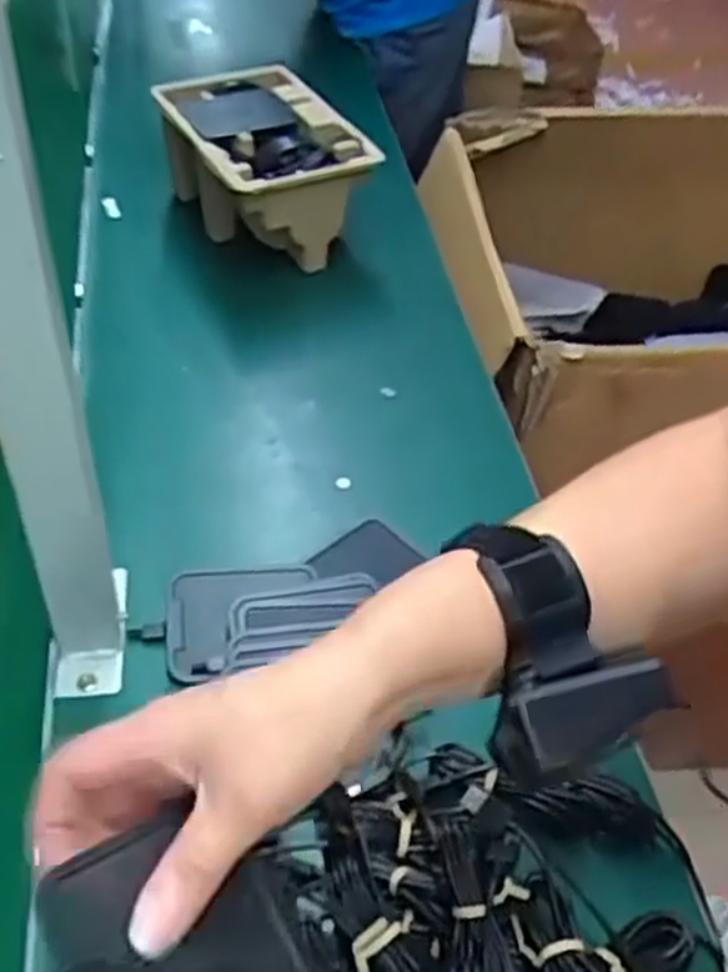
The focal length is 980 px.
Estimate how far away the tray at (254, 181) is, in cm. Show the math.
Opposite edges: (155, 85), (336, 239)
Actual span ≈ 22.9 cm
Span in the image = √((336 - 155)² + (239 - 85)²) = 238 px
Distance from the camera = focal length × actual span / span in the image = 980 × 22.9 / 238 = 94.3 cm
